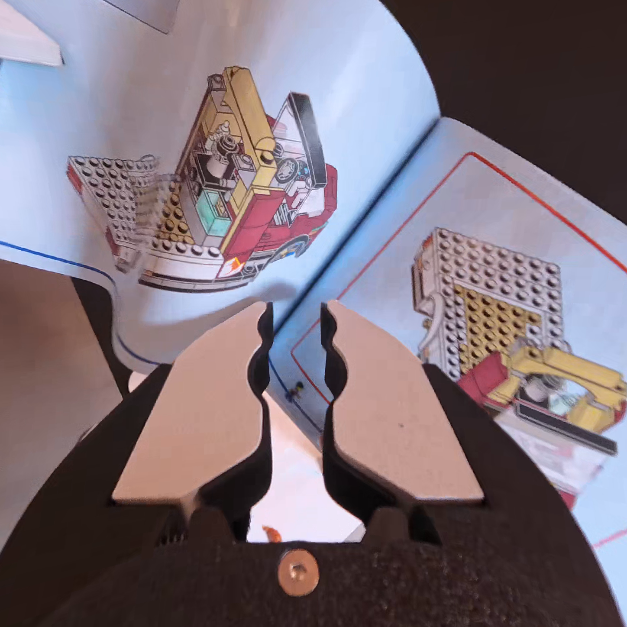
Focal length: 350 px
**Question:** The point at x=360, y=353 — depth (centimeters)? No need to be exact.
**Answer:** Roughly 10 cm from the viewpoint.

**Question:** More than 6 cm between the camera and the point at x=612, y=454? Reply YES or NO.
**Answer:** YES

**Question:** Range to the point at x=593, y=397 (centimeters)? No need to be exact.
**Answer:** The depth is 12 cm.

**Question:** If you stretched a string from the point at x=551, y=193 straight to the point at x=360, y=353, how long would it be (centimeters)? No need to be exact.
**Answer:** My estimate is 8 cm.

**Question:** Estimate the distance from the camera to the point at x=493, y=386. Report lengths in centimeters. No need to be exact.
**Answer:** Roughly 13 cm.

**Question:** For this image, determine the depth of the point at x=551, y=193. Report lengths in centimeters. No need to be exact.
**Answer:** 12 cm.

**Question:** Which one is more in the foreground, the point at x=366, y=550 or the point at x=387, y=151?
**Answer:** That would be the point at x=366, y=550.

